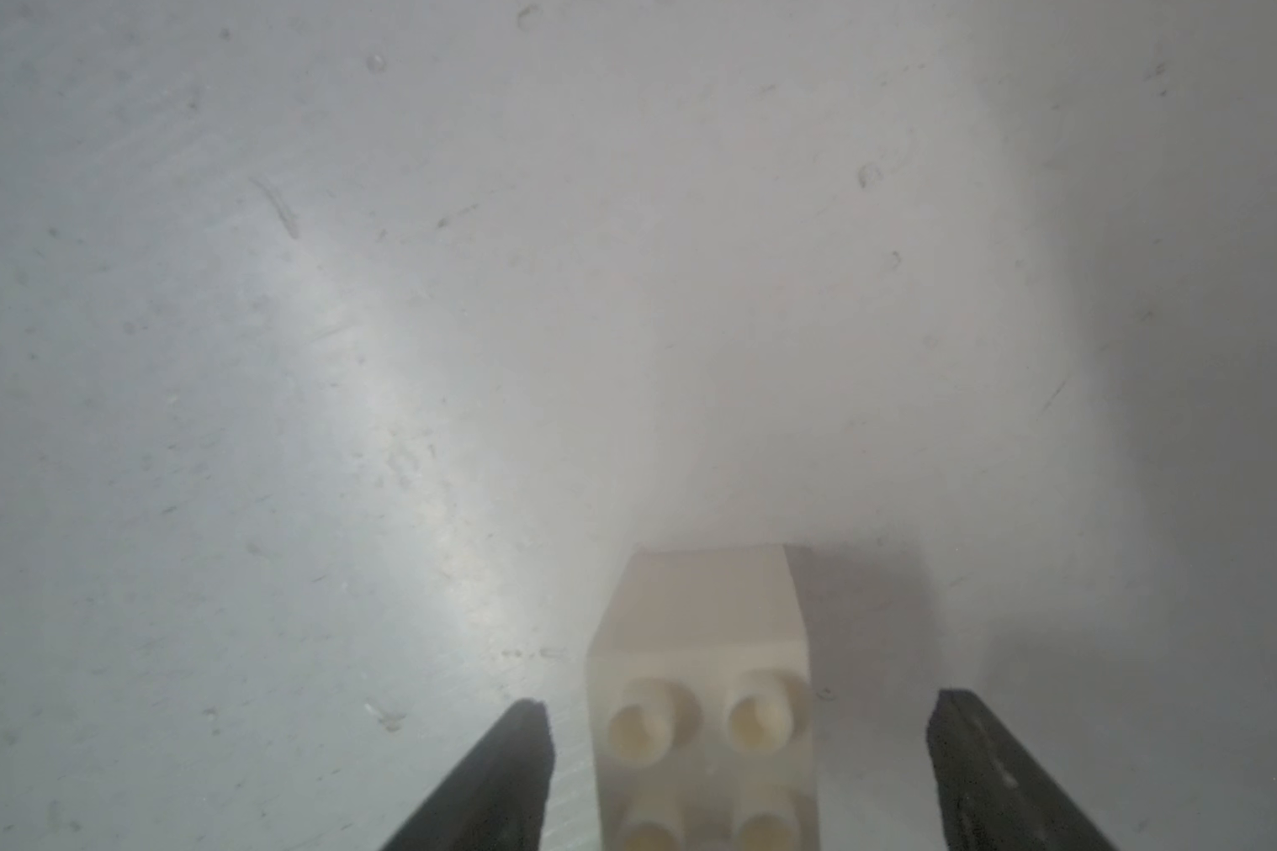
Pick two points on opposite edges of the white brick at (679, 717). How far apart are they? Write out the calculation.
Actual size ≈ 3.1 cm
Edges: (589, 724), (813, 709)
Size in the image = √((813 − 589)² + (724 − 709)²) = 225 px
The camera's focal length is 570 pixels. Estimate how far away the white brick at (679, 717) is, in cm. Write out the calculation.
Depth = focal length × actual size ÷ size in the image = 570 × 3.1 ÷ 225 = 7.9 cm
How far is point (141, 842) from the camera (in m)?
0.116
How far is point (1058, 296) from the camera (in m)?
0.106
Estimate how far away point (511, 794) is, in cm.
8.4
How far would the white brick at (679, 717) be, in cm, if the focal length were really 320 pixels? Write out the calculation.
Depth = focal length × actual size ÷ size in the image = 320 × 3.1 ÷ 225 = 4.4 cm
